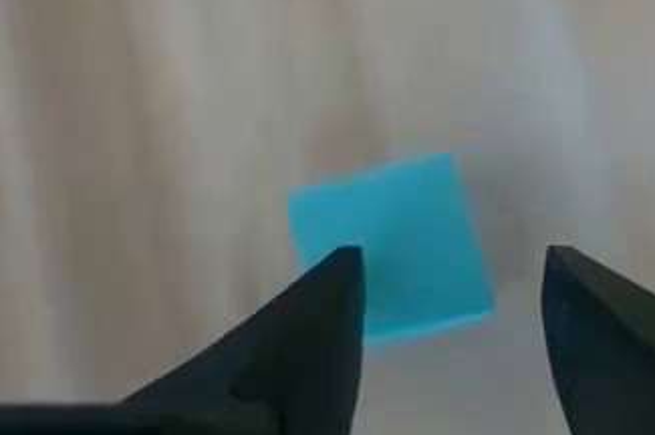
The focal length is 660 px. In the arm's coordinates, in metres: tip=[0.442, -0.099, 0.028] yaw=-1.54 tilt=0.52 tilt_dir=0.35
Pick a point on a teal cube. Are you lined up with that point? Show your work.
Teal cube: at (396, 246)
Spot straight below the gripper: (459, 276)
Error right in the picture ~ -0.012 m
Error up in the picture ~ 0.005 m
Picture right, in the arm's axes = (cos(yaw), sin(yaw)) = (cos(-1.54), sin(-1.54)) = (0.031, -1.000)
Picture up, in the arm's axes = (-sin(yaw), cos(yaw)) = (1.000, 0.031)
Move = error right * picture right + error up * picture up = -0.012 * (0.031, -1.000) + 0.005 * (1.000, 0.031) = (0.005, 0.012) m
New position = tip + move = (0.442, -0.099) + (0.005, 0.012) = (0.447, -0.087) m
Length of the move = sqrt(0.005**2 + 0.012**2) = 0.013 m
Lined up (within 0.02 m)? 0.013 < 0.02, so yes
